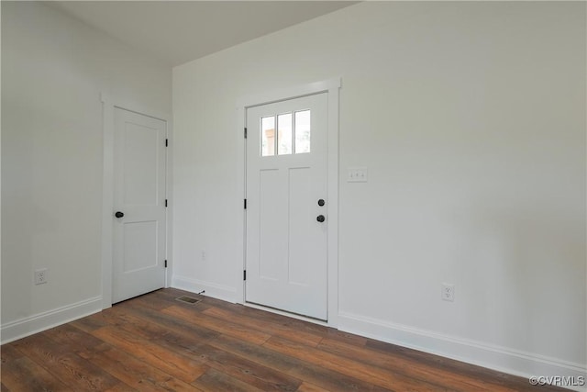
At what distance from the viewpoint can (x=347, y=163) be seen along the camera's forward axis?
2154 millimetres

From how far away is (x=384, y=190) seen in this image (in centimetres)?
201

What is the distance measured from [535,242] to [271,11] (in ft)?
8.49

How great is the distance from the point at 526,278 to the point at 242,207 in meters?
2.26

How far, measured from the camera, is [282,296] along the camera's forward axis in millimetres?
2451

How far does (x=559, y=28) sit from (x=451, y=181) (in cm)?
105

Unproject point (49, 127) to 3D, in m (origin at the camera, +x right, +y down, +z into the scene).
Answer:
(-2.02, -0.57, 2.12)

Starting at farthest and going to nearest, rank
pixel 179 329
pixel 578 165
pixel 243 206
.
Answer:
1. pixel 243 206
2. pixel 179 329
3. pixel 578 165

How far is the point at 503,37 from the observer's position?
166 centimetres

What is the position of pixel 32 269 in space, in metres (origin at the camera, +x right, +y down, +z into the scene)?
(-2.07, 0.58, 2.04)

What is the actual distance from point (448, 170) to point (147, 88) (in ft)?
10.2

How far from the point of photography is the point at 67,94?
226 cm

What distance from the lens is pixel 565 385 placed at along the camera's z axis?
150 centimetres

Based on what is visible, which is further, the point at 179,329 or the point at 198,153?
the point at 198,153

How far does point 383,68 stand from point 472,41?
0.58 m

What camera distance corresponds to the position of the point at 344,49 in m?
2.17

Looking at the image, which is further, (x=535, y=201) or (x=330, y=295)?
(x=330, y=295)

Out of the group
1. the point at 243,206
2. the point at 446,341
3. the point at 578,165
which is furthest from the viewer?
the point at 243,206

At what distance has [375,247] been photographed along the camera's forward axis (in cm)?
204

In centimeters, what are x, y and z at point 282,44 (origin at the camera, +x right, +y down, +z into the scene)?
(-10, -144, 245)

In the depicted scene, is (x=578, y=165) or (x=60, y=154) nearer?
(x=578, y=165)

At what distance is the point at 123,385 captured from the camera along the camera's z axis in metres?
1.48

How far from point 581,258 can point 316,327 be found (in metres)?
1.79
